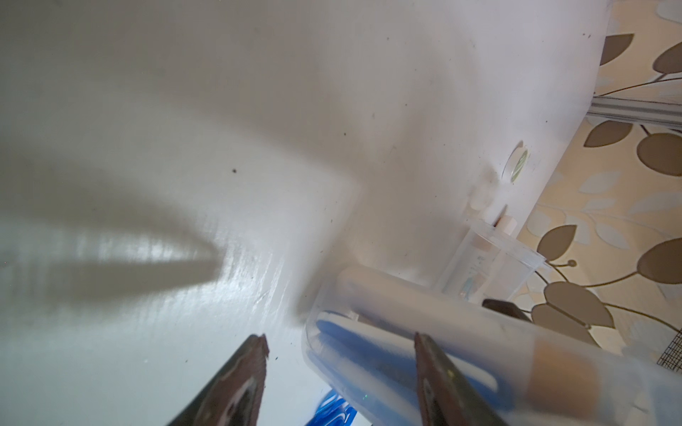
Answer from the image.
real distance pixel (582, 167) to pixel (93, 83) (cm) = 89.8
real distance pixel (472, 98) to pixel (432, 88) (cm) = 5.9
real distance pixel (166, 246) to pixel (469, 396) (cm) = 10.4
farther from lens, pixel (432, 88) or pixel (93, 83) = pixel (432, 88)
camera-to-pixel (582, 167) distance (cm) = 62.1
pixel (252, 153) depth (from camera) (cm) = 8.9
